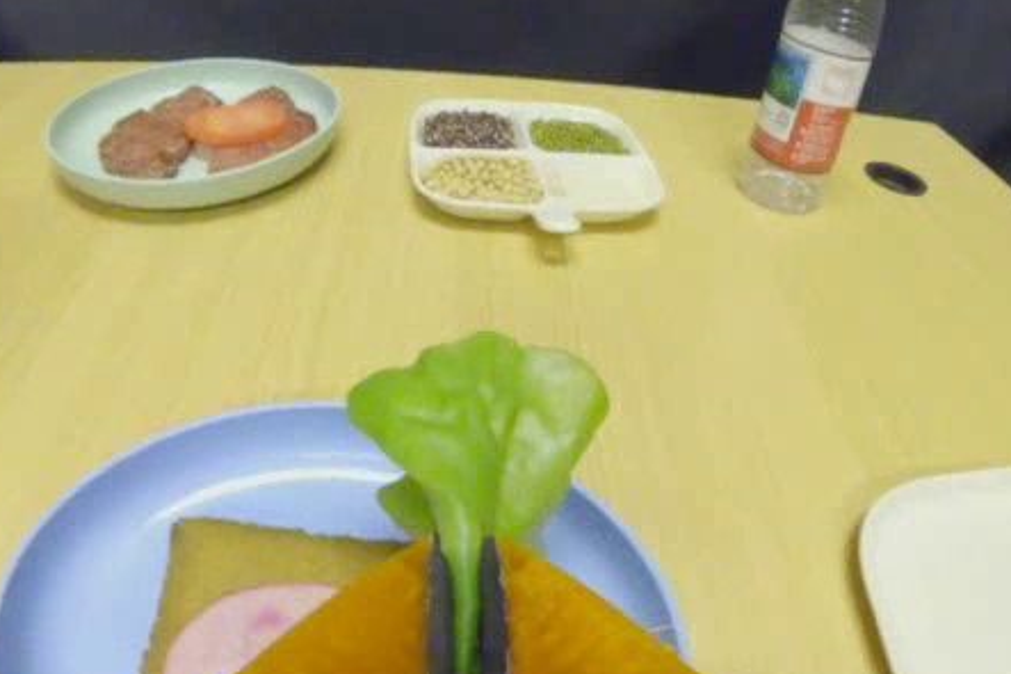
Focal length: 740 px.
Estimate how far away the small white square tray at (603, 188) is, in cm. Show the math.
True span ≈ 16.6 cm
Edges: (409, 156), (657, 175)
Apparent span = √((657 − 409)² + (175 − 156)²) = 249 px
Depth = focal length × true span ÷ apparent span = 740 × 16.6 ÷ 249 = 49.3 cm
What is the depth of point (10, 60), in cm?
67.8
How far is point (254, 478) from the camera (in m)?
0.23
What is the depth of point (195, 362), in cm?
30.3
